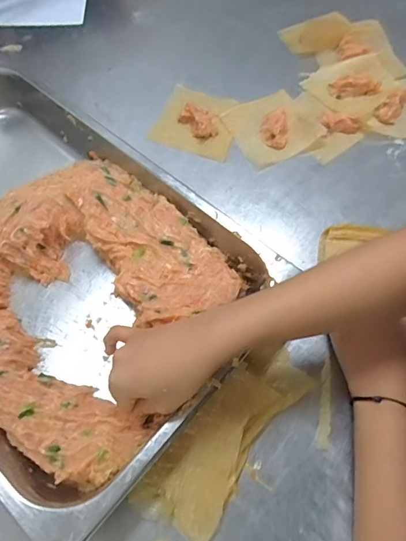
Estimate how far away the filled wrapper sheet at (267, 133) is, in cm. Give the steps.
Opposite edges: (240, 148), (310, 108)
Physical size ≈ 11.4 cm
Size in pixels = √((310 − 240)² + (148 − 108)²) = 81 px
Focal length ≈ 410 px
Depth = focal length × physical size ÷ size in pixels = 410 × 11.4 ÷ 81 = 57.7 cm
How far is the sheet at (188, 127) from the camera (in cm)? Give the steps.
Opposite edges: (158, 117), (232, 139)
Physical size ≈ 11.1 cm
Size in pixels = √((232 − 158)² + (139 − 117)²) = 77 px
Depth = focal length × physical size ÷ size in pixels = 410 × 11.1 ÷ 77 = 59.1 cm
